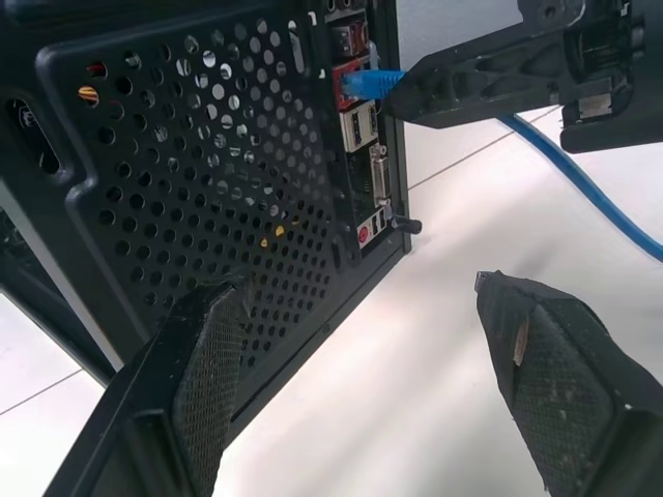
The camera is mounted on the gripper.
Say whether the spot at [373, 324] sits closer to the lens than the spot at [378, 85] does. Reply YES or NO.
NO
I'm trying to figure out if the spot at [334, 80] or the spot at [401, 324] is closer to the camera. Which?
spot at [334, 80]
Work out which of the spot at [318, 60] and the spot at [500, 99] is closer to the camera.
spot at [500, 99]
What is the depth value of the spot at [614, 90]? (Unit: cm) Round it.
11
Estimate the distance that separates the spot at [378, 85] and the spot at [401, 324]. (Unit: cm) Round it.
12
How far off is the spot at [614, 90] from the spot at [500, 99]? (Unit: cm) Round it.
3
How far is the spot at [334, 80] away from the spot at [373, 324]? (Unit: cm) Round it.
13
